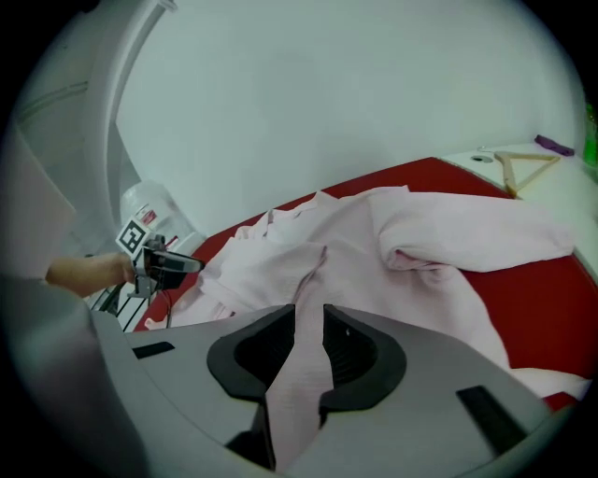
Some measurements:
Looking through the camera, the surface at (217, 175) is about 53.9 centimetres away.
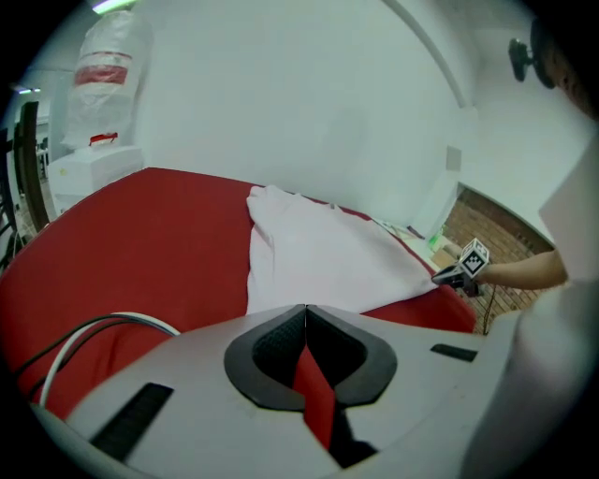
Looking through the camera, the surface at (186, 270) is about 13.8 centimetres away.
